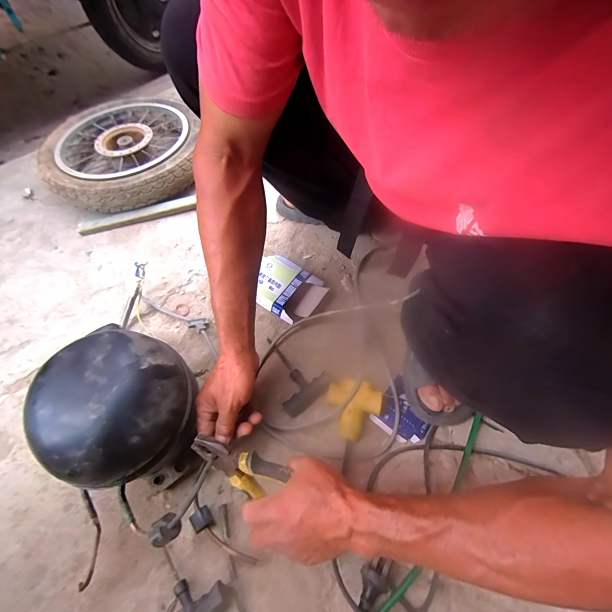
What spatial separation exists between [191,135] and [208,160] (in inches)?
20.88

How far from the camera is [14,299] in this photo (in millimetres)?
626

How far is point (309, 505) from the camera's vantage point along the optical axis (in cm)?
33.2

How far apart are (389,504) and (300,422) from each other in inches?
8.64

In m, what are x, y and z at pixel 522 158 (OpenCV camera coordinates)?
(0.109, -0.074, 0.154)

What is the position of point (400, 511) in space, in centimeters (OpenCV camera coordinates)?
(9.1, 19.7, 29.6)

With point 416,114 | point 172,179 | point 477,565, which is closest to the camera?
point 416,114

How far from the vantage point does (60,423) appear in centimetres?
31.7

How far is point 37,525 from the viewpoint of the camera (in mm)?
441

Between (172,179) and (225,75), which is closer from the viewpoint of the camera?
(225,75)

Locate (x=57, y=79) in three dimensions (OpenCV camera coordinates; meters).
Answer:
(-0.972, -0.885, 1.202)

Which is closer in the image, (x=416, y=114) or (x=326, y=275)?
(x=416, y=114)

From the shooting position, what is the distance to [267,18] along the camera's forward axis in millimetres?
241

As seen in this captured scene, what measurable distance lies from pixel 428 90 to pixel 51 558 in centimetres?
68.5

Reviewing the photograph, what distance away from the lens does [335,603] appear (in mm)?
395

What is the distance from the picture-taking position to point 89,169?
768 mm

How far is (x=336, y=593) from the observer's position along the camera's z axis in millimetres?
400

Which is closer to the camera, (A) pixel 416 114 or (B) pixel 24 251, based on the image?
(A) pixel 416 114

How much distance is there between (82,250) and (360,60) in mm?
709

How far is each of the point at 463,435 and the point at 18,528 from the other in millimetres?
672

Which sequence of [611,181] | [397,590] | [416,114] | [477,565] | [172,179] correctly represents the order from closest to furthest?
[611,181] → [416,114] → [477,565] → [397,590] → [172,179]

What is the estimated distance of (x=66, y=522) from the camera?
443 millimetres

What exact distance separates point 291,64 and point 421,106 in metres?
0.148
